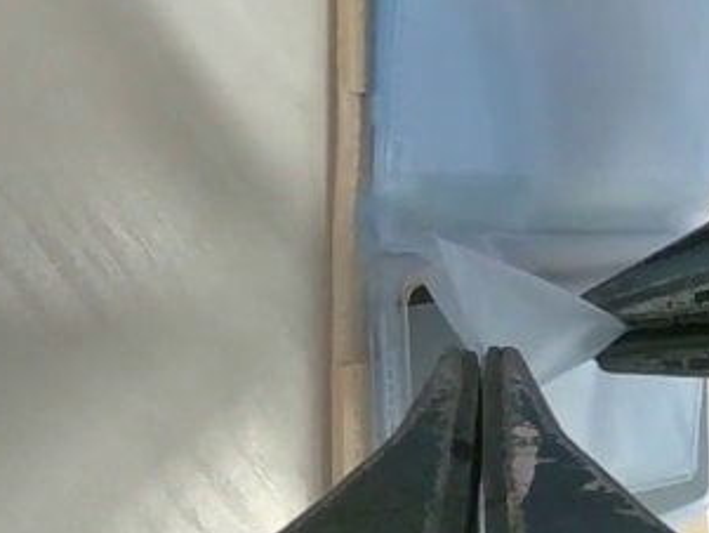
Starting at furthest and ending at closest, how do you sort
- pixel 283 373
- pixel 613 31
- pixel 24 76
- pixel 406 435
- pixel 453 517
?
1. pixel 613 31
2. pixel 283 373
3. pixel 24 76
4. pixel 406 435
5. pixel 453 517

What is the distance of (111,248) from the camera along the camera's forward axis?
5.58 inches

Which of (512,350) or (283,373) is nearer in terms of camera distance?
(512,350)

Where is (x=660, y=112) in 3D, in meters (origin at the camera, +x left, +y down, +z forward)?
(-0.061, -0.031, 0.196)

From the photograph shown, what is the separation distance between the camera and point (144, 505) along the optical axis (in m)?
0.147

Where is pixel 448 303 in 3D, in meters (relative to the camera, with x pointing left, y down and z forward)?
(-0.015, 0.005, 0.154)

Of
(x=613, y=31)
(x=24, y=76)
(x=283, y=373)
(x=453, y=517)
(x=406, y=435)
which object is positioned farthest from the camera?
(x=613, y=31)

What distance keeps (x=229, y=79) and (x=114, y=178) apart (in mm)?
23

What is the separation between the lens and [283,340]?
6.25 inches

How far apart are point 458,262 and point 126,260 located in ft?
0.157

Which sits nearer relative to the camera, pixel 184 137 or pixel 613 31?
pixel 184 137

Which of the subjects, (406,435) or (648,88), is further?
(648,88)

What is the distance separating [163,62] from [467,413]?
0.067m

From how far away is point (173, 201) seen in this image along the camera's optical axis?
0.480ft

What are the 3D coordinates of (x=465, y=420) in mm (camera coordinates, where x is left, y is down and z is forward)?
(-12, 17, 110)

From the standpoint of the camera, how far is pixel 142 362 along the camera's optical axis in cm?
14.6

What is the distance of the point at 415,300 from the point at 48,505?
6.1 cm

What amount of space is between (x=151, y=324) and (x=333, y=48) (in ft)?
0.166

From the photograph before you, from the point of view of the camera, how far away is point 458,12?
167 mm

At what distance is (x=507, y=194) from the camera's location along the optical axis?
0.174m

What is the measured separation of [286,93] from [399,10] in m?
0.024

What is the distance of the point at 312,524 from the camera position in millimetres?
86

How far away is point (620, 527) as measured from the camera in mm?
80
